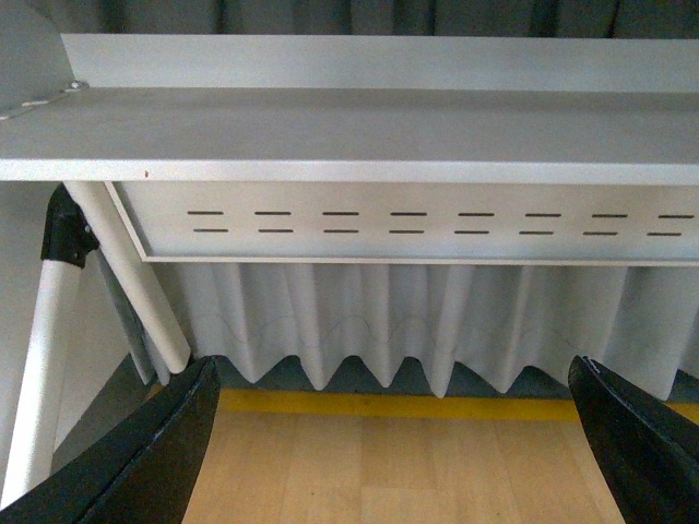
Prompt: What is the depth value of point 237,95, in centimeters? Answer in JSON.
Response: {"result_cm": 51.8}

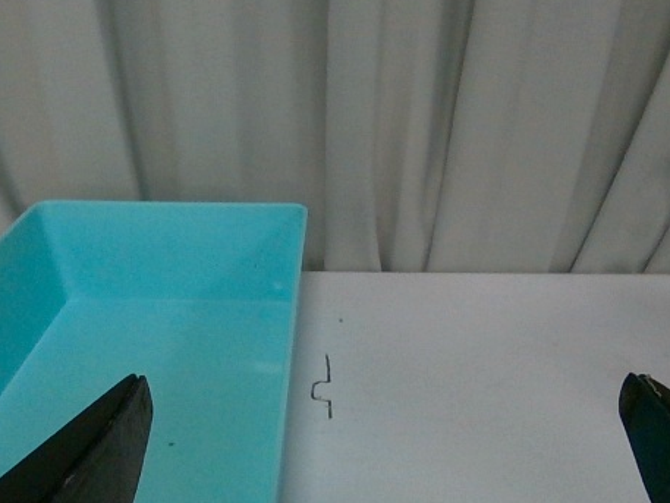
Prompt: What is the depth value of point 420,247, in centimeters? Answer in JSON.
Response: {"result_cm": 60.0}

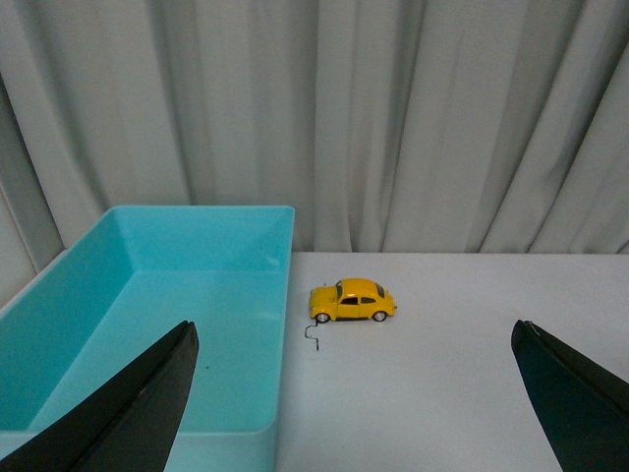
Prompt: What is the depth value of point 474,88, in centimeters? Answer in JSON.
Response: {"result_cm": 45.9}

